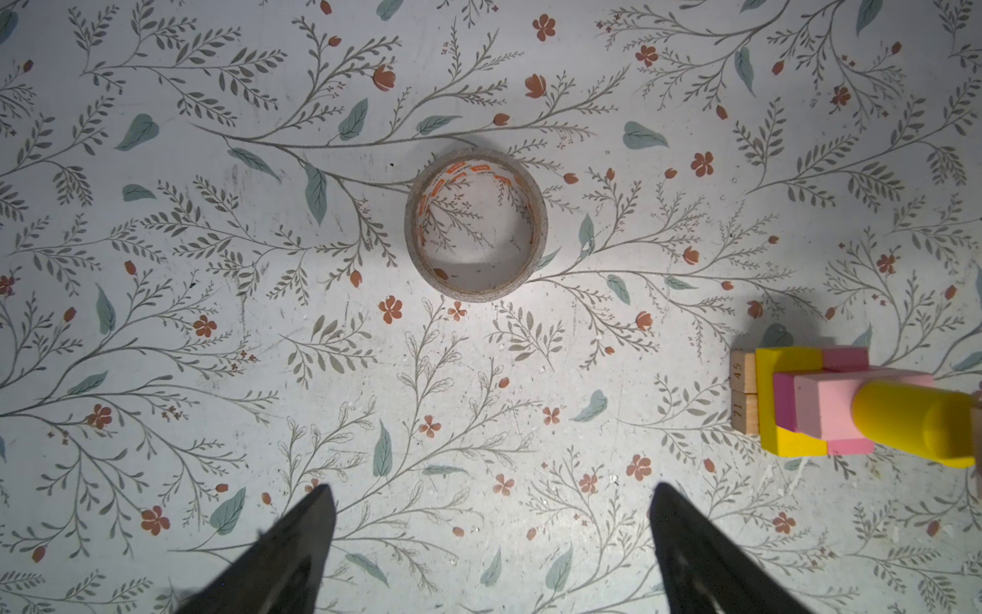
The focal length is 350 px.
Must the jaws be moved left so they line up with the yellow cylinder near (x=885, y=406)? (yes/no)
no
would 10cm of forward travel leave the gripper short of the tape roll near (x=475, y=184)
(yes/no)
yes
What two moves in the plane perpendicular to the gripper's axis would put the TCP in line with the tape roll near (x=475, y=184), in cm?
You'd move 0.8cm left and 5.2cm up.
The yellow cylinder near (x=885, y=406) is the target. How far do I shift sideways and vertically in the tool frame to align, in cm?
It's 18.9cm right and 2.5cm down.
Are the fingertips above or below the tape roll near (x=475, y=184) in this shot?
The fingertips appear below the tape roll near (x=475, y=184) in the shot.
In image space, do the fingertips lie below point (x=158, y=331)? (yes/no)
Yes.
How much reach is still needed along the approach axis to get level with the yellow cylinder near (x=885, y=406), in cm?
The yellow cylinder near (x=885, y=406) is 6.3cm ahead.
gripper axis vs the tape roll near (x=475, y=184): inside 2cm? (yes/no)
no
